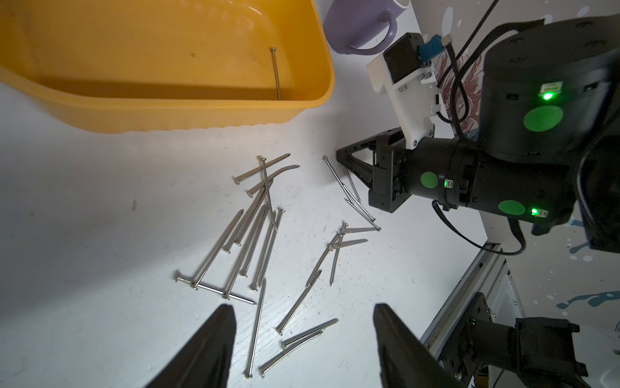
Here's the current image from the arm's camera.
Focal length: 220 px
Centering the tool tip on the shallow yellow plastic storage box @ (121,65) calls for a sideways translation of 15.1 cm left.
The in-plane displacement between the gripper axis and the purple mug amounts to 6.8 cm right and 14.8 cm up.
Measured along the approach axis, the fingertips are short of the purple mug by 30.0 cm.
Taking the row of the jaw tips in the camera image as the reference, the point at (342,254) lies above it.
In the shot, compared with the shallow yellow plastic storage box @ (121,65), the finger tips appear lower.
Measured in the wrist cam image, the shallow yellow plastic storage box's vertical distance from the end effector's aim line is 9.3 cm up.
